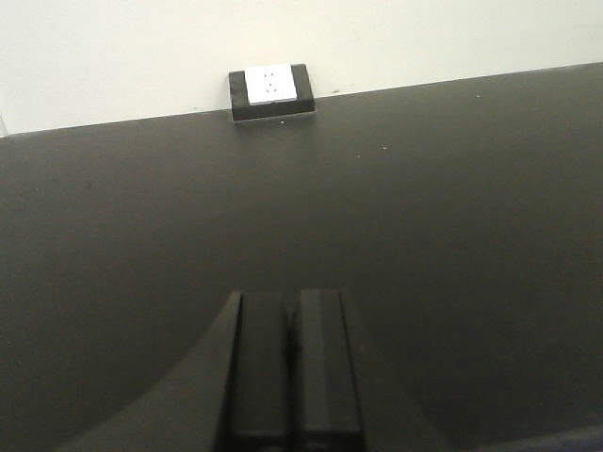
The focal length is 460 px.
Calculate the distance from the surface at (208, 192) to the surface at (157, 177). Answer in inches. 3.9 in or so.
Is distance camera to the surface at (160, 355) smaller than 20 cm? No
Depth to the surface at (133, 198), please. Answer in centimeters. Roughly 58.1 cm.
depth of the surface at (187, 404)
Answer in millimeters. Roughly 73 mm from the viewpoint.
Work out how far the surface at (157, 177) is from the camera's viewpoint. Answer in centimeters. I'd estimate 63.5 cm.
